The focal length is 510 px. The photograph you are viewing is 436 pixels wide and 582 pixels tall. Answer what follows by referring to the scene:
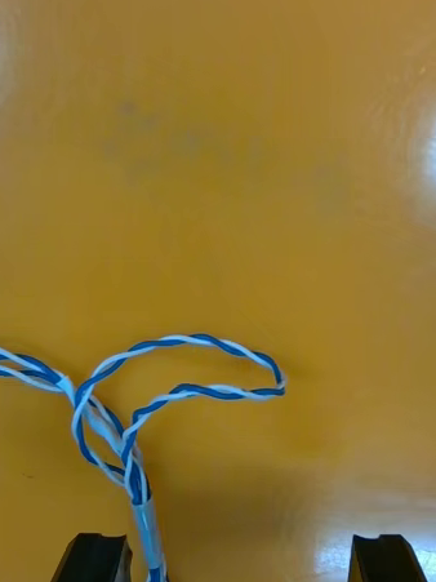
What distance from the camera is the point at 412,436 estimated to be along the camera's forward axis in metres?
0.118

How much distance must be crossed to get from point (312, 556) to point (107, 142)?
0.109m

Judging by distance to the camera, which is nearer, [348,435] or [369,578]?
[369,578]

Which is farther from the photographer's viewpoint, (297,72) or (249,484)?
(249,484)

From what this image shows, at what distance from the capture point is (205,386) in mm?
113

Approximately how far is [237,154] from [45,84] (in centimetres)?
3.8

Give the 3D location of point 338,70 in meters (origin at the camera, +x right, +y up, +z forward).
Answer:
(0.023, 0.043, 0.098)

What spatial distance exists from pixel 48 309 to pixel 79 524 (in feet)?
0.176

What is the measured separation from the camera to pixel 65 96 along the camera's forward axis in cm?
9.8

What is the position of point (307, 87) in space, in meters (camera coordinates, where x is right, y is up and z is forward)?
(0.017, 0.040, 0.099)

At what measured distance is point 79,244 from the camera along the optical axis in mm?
105

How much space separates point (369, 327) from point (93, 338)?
6.0 centimetres

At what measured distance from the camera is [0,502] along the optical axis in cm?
11.9

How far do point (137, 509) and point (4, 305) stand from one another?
0.176ft

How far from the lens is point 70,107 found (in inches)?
3.89

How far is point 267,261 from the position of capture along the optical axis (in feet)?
0.350

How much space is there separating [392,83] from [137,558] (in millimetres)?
122

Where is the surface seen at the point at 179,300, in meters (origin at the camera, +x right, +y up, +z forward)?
(-0.008, -0.002, 0.108)

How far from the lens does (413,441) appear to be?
118mm

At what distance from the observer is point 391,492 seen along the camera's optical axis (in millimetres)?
121

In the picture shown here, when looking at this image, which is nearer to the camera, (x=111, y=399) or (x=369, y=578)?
(x=369, y=578)
